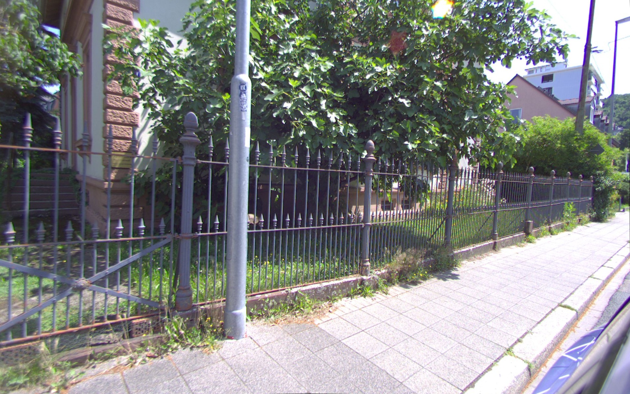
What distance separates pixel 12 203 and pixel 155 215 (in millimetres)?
7514

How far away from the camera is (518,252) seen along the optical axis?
20.7ft

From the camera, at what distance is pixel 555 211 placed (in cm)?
938

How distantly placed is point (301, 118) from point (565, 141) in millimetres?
14893

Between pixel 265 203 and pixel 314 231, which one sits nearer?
pixel 314 231

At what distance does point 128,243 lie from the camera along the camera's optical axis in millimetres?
4891

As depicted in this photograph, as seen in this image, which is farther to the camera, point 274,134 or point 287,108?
point 274,134

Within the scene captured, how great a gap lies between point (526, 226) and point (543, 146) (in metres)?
9.46

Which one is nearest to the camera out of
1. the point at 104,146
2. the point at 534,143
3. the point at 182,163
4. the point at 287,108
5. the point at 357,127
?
the point at 104,146

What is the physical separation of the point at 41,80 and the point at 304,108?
11.5ft

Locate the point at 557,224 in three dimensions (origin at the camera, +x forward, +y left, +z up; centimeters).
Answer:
(938, -710, -85)

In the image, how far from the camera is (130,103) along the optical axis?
4984mm

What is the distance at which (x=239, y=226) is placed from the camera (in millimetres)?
6540

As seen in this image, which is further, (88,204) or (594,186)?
(594,186)

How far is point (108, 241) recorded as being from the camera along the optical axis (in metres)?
4.79

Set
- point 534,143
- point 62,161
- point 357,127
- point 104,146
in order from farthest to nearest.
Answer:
point 534,143 → point 357,127 → point 104,146 → point 62,161

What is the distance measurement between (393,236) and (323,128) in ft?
8.70

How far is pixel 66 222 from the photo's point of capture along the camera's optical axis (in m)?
6.85

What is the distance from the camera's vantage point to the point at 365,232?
6.07 metres

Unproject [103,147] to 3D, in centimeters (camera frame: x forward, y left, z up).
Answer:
(219, 139, 30)

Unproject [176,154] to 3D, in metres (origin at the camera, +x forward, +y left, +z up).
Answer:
(2.48, 1.02, 0.28)

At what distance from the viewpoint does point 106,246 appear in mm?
4719

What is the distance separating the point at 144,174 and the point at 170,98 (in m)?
2.56
